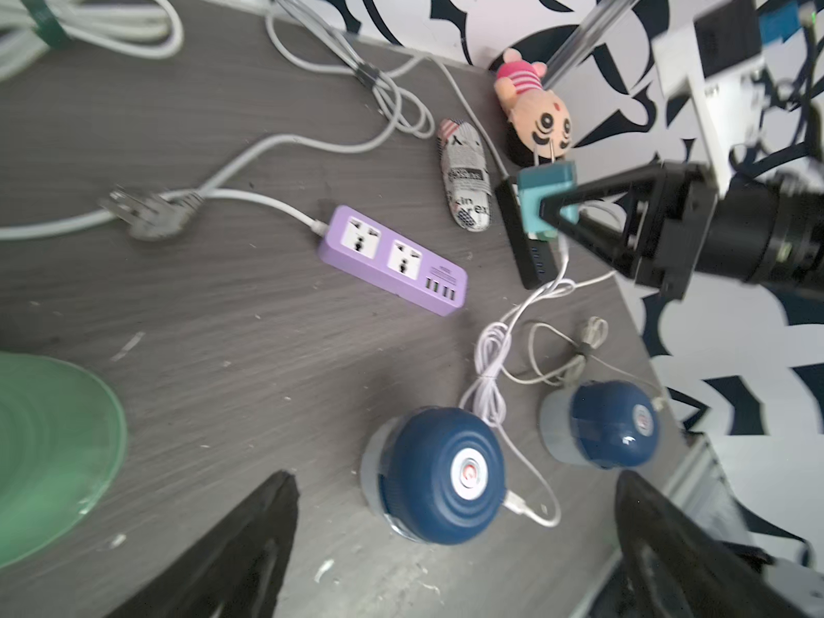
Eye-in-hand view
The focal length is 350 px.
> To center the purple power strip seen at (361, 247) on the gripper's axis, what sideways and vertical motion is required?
85 millimetres left, 25 millimetres down
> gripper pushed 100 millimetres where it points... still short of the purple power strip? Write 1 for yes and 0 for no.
1
